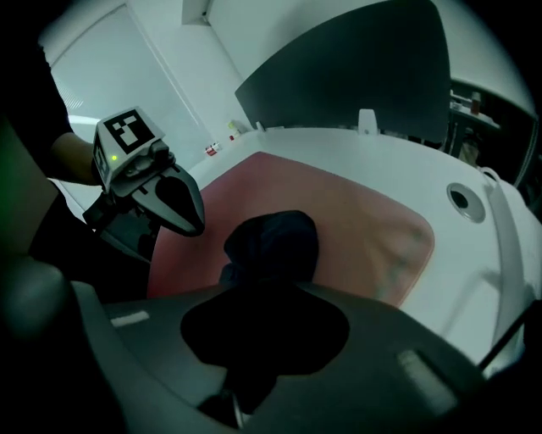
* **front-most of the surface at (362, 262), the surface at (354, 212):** the surface at (362, 262)
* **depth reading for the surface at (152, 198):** 0.128 m
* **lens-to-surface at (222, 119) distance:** 0.670 m
